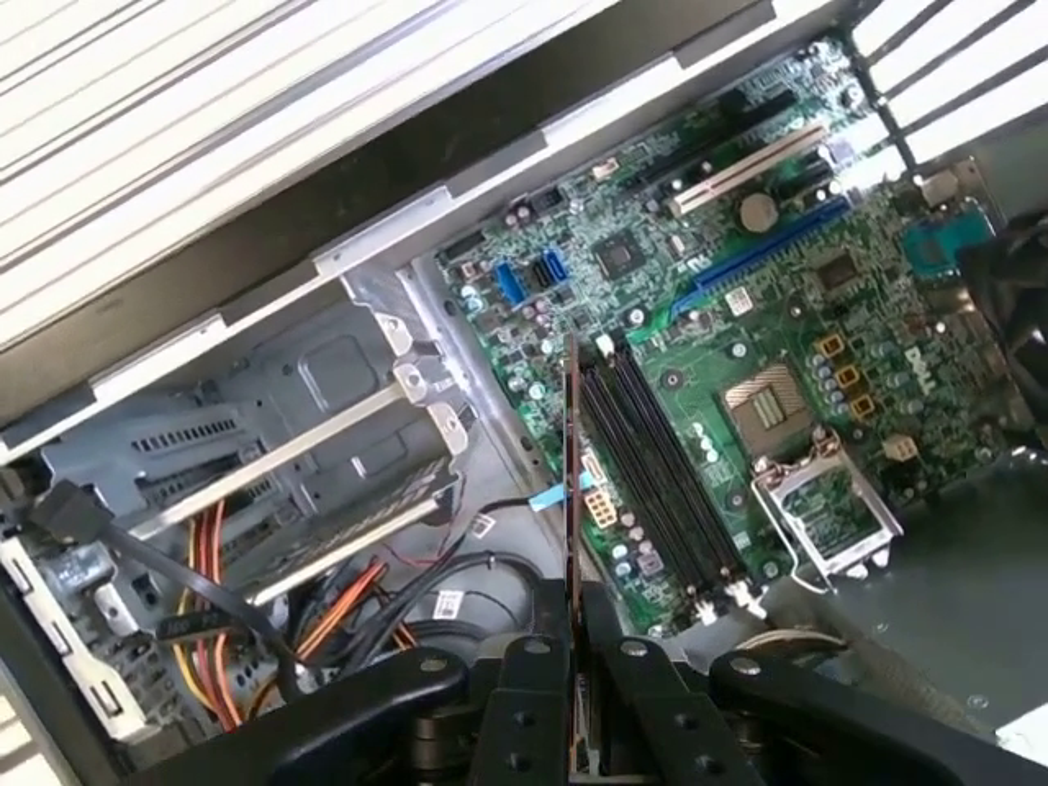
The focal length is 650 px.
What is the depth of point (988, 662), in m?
0.242
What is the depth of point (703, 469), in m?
0.351
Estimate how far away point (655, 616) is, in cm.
35.7
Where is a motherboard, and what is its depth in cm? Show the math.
Location: (791, 364)
Edge pixels: (549, 464), (989, 225)
Size in pixels = sqrt((989 - 549)^2 + (464 - 225)^2) = 501 px
Actual size ≈ 24.4 cm
Depth = focal length * actual size / size in pixels = 650 * 24.4 / 501 = 31.7 cm
